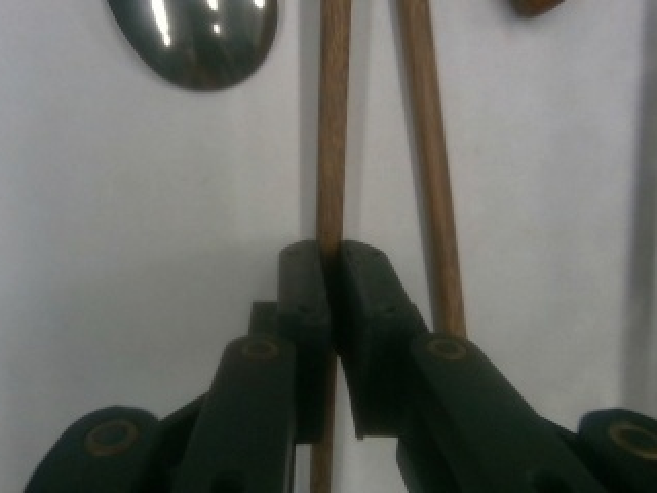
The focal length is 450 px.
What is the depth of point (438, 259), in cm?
11.4
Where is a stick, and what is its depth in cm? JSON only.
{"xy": [448, 305], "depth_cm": 11.5}
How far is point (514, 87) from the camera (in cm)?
11.0
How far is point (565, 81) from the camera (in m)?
0.111
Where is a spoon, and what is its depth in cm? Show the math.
Pixel: (200, 40)
Edge pixels: (132, 45), (269, 45)
Size in the image = 269 − 132 = 137 px
Physical size ≈ 3.2 cm
Distance from the camera = focal length × physical size / size in the image = 450 × 3.2 / 137 = 10.5 cm
